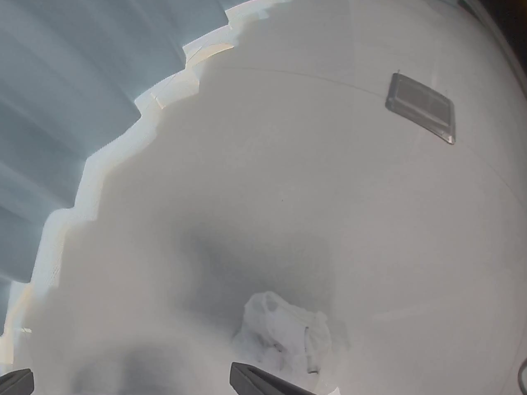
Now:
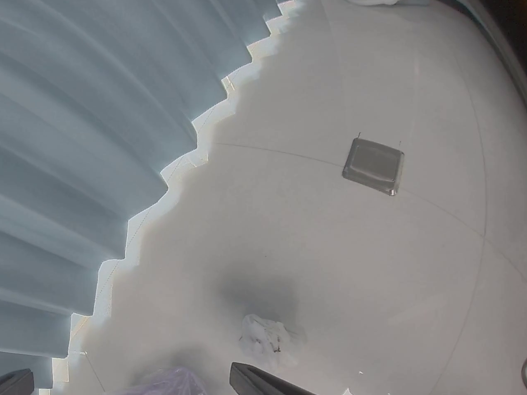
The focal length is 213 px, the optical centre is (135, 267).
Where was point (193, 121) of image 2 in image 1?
[184, 46]
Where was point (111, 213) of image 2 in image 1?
[65, 148]
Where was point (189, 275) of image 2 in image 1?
[162, 229]
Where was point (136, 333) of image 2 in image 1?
[83, 312]
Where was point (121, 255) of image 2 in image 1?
[71, 203]
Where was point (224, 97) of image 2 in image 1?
[226, 23]
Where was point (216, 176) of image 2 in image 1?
[210, 100]
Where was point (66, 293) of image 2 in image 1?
[1, 253]
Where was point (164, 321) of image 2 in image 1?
[120, 296]
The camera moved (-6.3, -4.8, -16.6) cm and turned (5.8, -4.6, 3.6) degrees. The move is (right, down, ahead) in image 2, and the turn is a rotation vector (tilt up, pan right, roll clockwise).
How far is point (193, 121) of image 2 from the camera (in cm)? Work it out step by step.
Match in image 1: (184, 46)
Lens distortion: too large to triangulate
Depth by eye: about 54.8 cm
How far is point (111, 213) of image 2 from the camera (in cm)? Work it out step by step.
Match in image 1: (65, 148)
Lens distortion: too large to triangulate
Depth by eye: about 60.2 cm
